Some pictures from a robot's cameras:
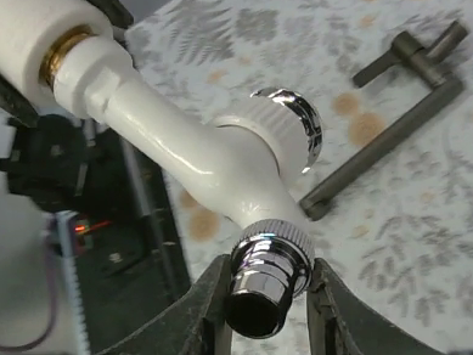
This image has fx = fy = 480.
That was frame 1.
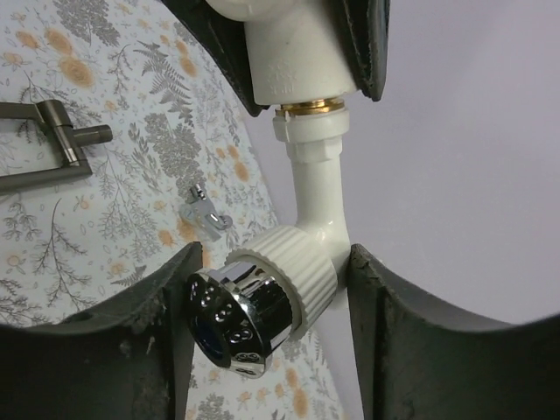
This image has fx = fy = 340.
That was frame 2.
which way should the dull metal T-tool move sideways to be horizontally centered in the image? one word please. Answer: Right
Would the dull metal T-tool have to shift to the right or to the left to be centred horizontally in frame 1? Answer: Left
